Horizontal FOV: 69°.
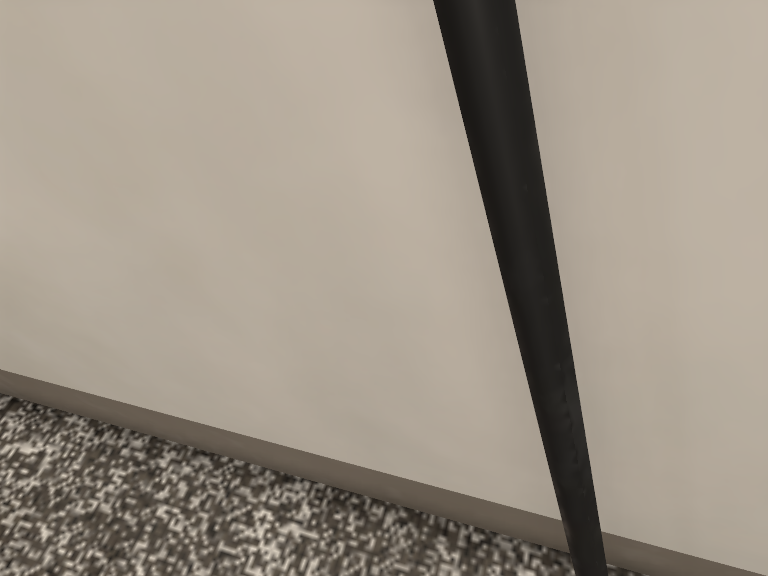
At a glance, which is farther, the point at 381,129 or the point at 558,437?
the point at 381,129

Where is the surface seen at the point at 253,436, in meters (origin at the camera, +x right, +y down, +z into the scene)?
(-0.112, 0.127, 0.474)

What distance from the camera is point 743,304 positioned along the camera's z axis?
0.199m

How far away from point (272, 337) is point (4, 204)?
0.157 m

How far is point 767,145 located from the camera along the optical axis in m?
0.152

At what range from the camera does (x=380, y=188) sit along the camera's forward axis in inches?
8.11

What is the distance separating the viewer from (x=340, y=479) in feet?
1.632

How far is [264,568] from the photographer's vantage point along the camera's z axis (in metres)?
0.483

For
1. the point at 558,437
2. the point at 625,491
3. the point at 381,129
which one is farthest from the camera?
the point at 625,491

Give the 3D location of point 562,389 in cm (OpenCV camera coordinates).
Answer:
(4.7, 2.7, 14.7)

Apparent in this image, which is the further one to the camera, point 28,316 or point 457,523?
point 457,523

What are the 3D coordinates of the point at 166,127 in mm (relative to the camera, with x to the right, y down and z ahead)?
(-84, -62, 213)

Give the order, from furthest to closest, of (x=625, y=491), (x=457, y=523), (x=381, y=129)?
(x=457, y=523) > (x=625, y=491) > (x=381, y=129)

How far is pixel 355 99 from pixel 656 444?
23.8 cm

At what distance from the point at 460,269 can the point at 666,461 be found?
0.176 m

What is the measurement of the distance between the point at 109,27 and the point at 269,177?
72mm

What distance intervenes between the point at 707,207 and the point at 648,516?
27.2cm

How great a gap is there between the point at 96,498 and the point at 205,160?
45.0cm

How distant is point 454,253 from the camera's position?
222 millimetres

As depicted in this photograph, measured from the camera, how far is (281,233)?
0.244 meters

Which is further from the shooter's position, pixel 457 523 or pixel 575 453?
pixel 457 523

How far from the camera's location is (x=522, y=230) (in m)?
0.115

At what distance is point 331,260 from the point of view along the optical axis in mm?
249
